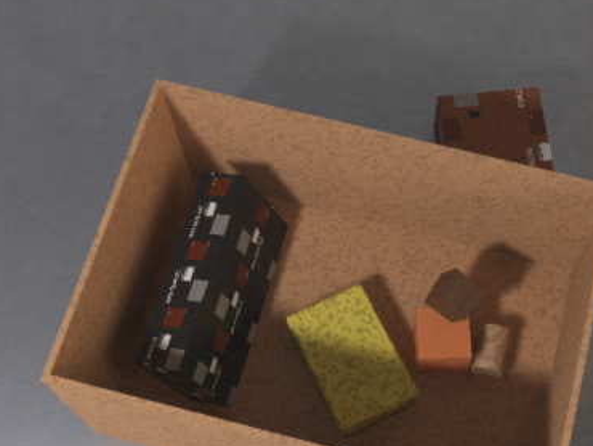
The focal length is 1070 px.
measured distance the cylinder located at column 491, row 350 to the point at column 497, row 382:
36 mm
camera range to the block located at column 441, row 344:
900 mm
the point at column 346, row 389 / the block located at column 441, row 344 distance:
90 mm
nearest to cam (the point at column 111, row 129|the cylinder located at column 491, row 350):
the cylinder located at column 491, row 350
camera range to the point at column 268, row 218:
954 mm
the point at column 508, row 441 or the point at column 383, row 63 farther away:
the point at column 383, row 63
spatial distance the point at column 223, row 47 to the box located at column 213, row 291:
311 mm
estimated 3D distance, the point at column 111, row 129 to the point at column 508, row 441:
484 mm
